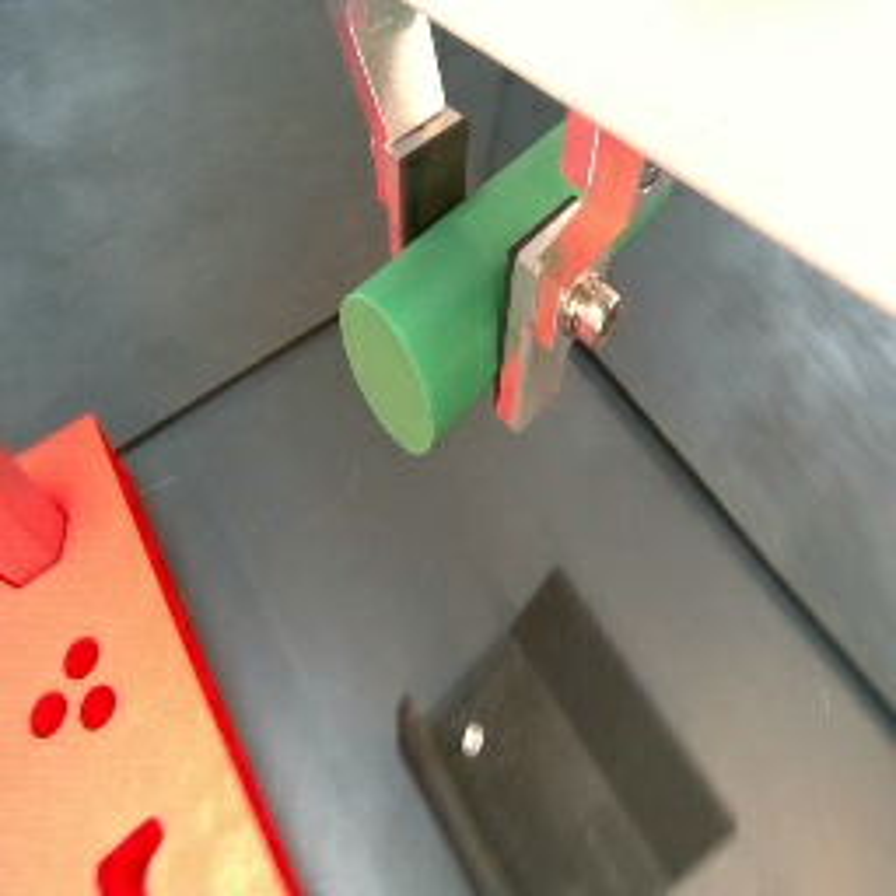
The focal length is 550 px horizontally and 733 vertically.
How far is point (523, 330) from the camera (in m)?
0.122
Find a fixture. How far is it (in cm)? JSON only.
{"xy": [579, 754], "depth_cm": 28.2}
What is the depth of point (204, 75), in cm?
32.9
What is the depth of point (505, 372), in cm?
13.5
